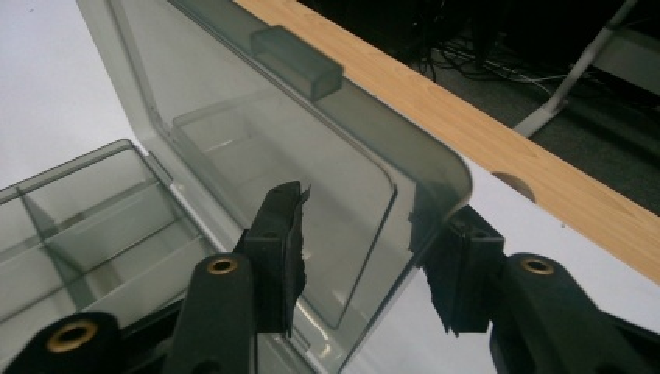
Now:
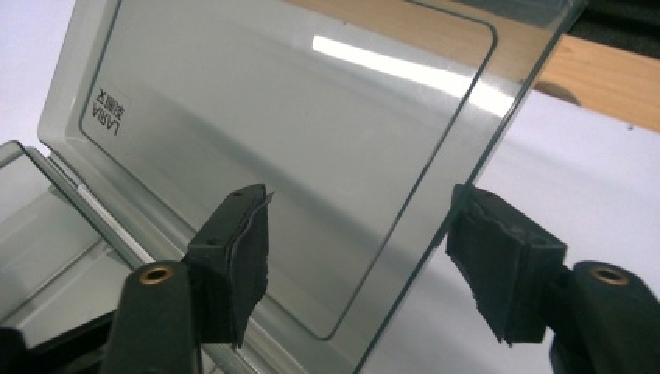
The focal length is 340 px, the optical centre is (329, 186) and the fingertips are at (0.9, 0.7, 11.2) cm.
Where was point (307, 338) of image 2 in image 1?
[323, 327]
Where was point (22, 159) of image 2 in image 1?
[127, 152]
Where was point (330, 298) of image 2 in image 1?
[338, 289]
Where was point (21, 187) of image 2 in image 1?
[121, 174]
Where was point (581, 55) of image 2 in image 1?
[542, 162]
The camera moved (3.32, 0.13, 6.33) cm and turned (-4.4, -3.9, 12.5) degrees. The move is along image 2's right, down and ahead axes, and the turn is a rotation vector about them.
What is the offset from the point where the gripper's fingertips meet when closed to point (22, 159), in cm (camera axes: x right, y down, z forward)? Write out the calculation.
In image 1: (127, 152)
Lens distortion: small
With the camera's turn undone = (127, 152) rotated by (4.4, 3.9, -12.5) degrees = (151, 168)
Shift in x = 151 − 22 = 129 px
Pixels from centre = 151 − 329 = -178 px
Depth = (focal length × move right − pixels from centre × move ahead) ÷ shift = (340 × 3.32 − (-178) × 6.33) ÷ 129 = (1128.8 − (-1126.74)) ÷ 129 = 2255.54 ÷ 129 = 17.5 cm
Right of the camera ≈ -16.0 cm
Down from the camera ≈ -1.4 cm
From the fingertips = (right, down, depth) − fingertips = (-16.0, -1.4, 17.5) − (0.9, 0.7, 11.2) = (-16.9, -2.1, 6.3) cm
Is that point where the fingertips would close? no
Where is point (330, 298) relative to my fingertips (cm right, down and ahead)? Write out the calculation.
In image 1: (338, 289)
Lens distortion: small
With the camera's turn undone = (338, 289) rotated by (4.4, 3.9, -12.5) degrees = (380, 255)
Shift in x = 380 − 330 = 50 px
Pixels from centre = 380 − 329 = 51 px
Depth = (focal length × move right − pixels from centre × move ahead) ÷ shift = (340 × 3.32 − 51 × 6.33) ÷ 50 = (1128.8 − 322.83) ÷ 50 = 805.97 ÷ 50 = 16.1 cm
Right of the camera = (x − centre x) × depth ÷ focal length = (330 − 329) × 16.1 ÷ 340 = 0.0 cm
Down from the camera = (y − centre y) × depth ÷ focal length = (298 − 186) × 16.1 ÷ 340 = 5.3 cm
From the fingertips = (right, down, depth) − fingertips = (0.0, 5.3, 16.1) − (0.9, 0.7, 11.2) = (-0.9, 4.6, 4.9) cm
Is that point where the fingertips would close? no
